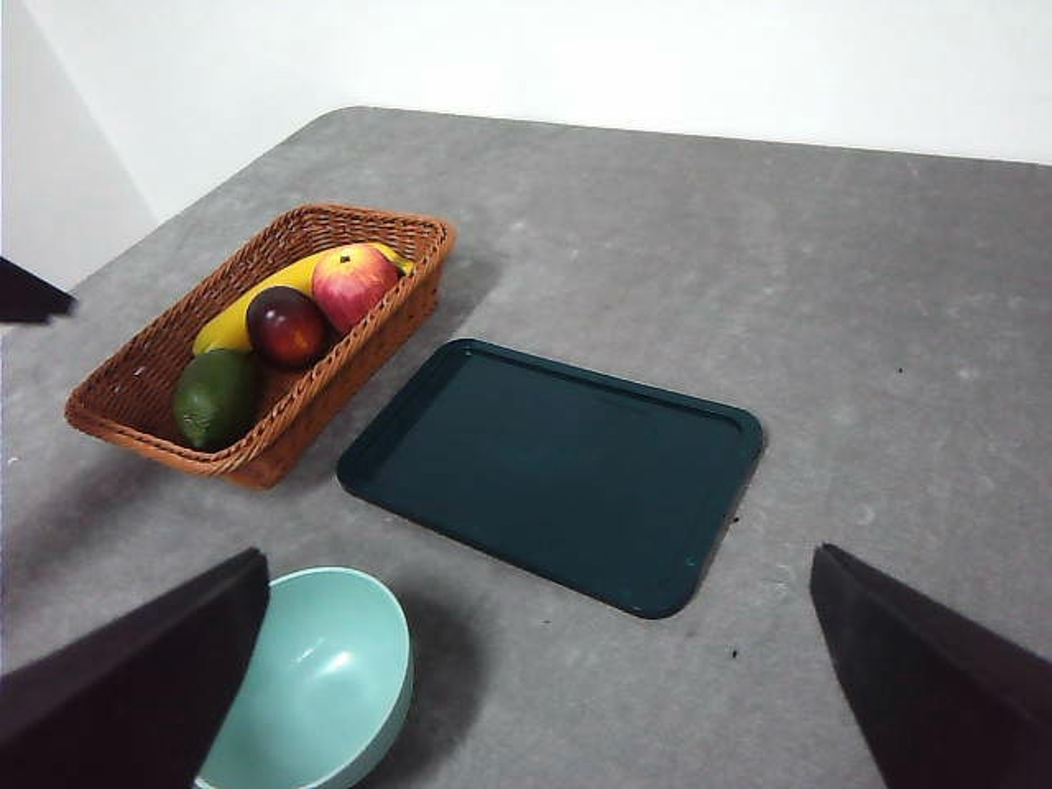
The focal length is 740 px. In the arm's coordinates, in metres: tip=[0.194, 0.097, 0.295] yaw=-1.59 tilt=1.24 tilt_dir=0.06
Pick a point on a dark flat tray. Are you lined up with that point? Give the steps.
Dark flat tray: at (551, 469)
Going straight down, the gripper lands: below the image
Error right in the image ≈ -0.048 m
Error up in the image ≈ 0.265 m
Image right, in the arm's axes = (cos(yaw), sin(yaw)) = (cos(-1.59), sin(-1.59)) = (-0.019, -1.000)
Image up, in the arm's axes = (-sin(yaw), cos(yaw)) = (1.000, -0.019)
Move = error right × image right + error up × image up = -0.048 × (-0.019, -1.000) + 0.265 × (1.000, -0.019) = (0.266, 0.043) m
Target = tip + move = (0.194, 0.097) + (0.266, 0.043) = (0.460, 0.140) m
Length of the move = √(0.266² + 0.043²) = 0.269 m
Lined up (within 0.02 m)? 0.269 ≥ 0.02, so no
